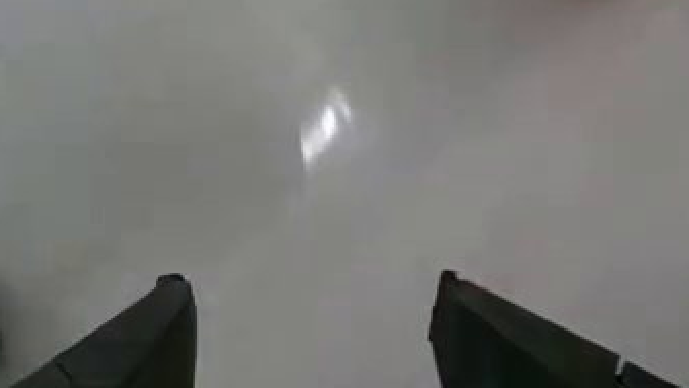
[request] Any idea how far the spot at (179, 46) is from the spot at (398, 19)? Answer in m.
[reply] Around 0.092 metres.
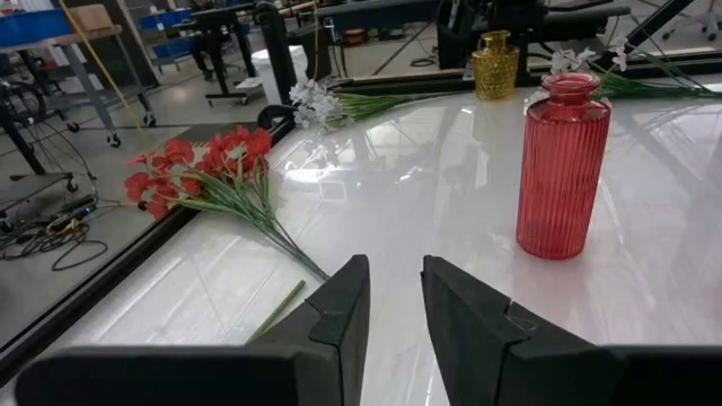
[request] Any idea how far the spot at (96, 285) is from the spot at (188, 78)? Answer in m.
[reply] Around 6.067 metres.
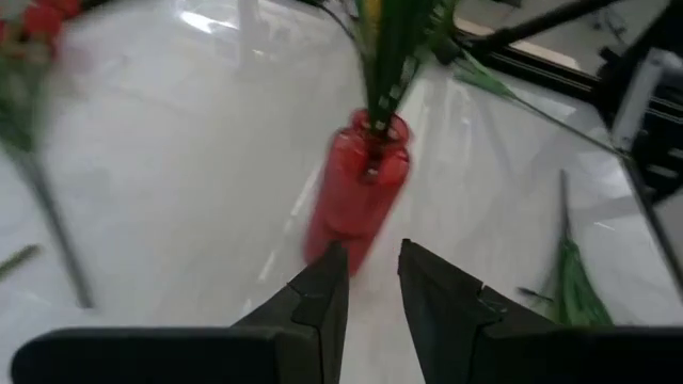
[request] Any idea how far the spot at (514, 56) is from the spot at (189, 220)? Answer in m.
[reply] Around 0.593 metres.
